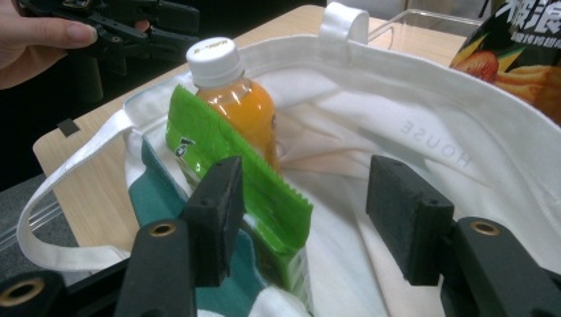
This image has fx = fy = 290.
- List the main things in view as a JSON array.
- ["white tote bag", "bottle of orange drink", "green package", "dark snack bag", "wooden table", "hand", "black gripper"]
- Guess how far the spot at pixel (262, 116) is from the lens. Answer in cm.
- The spot at pixel (262, 116) sits about 18.3 cm away.
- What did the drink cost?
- Can't tell from the photo
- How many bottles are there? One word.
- One
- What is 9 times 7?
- 63
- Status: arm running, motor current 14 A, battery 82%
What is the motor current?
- 14 A
